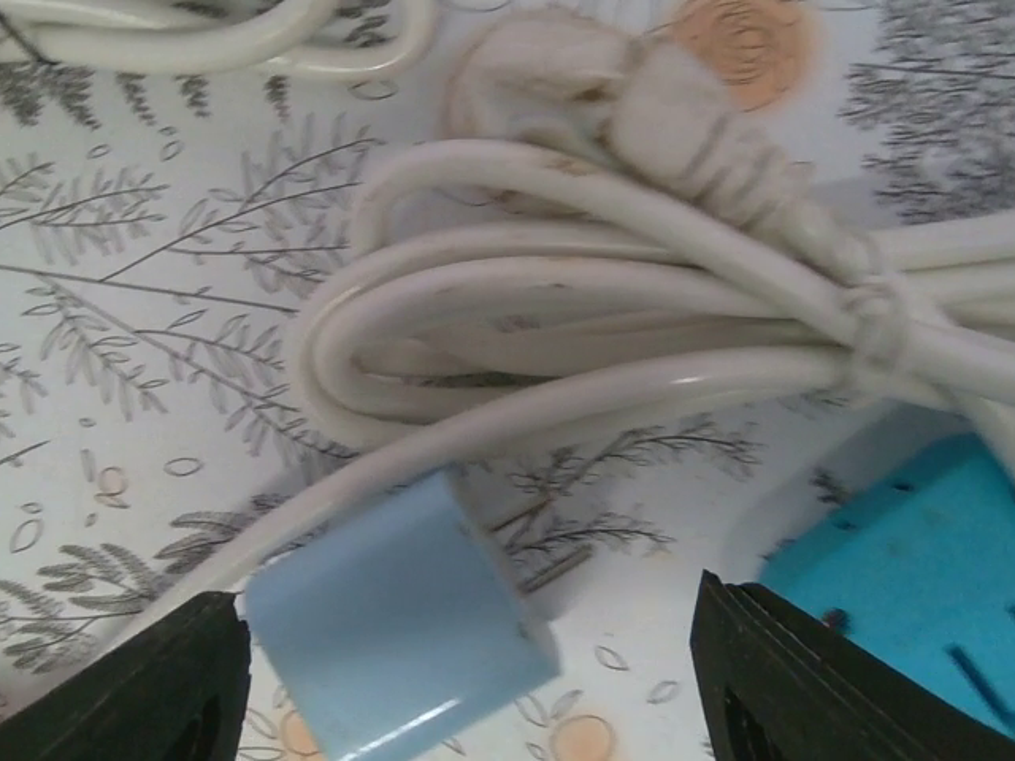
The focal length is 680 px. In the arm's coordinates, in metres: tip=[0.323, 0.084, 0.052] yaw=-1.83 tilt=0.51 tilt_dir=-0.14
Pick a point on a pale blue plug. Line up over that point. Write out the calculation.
Pale blue plug: at (389, 636)
Where the gripper would land: (484, 628)
Offset right in the picture ≈ -0.014 m
Offset up in the picture ≈ -0.002 m
Picture right, in the arm's axes = (cos(yaw), sin(yaw)) = (cos(-1.83), sin(-1.83)) = (-0.256, -0.967)
Picture up, in the arm's axes = (-sin(yaw), cos(yaw)) = (0.967, -0.256)
Move = offset right × picture right + offset up × picture up = -0.014 × (-0.256, -0.967) + (-0.002) × (0.967, -0.256) = (0.002, 0.014) m
New position = tip + move = (0.323, 0.084) + (0.002, 0.014) = (0.325, 0.098) m
Distance to move = √(0.002² + 0.014²) = 0.014 m
Lined up before moving (within 0.02 m)? 0.014 < 0.02, so yes
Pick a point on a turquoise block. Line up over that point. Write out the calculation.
Turquoise block: at (969, 601)
Where the gripper would land: (484, 628)
Offset right in the picture ≈ 0.082 m
Offset up in the picture ≈ -0.003 m
Picture right, in the arm's axes = (cos(yaw), sin(yaw)) = (cos(-1.83), sin(-1.83)) = (-0.256, -0.967)
Picture up, in the arm's axes = (-sin(yaw), cos(yaw)) = (0.967, -0.256)
Move = offset right × picture right + offset up × picture up = 0.082 × (-0.256, -0.967) + (-0.003) × (0.967, -0.256) = (-0.024, -0.079) m
New position = tip + move = (0.323, 0.084) + (-0.024, -0.079) = (0.299, 0.005) m
Distance to move = √((-0.024)² + (-0.079)²) = 0.083 m
Lined up before moving (within 0.02 m)? 0.083 ≥ 0.02, so no
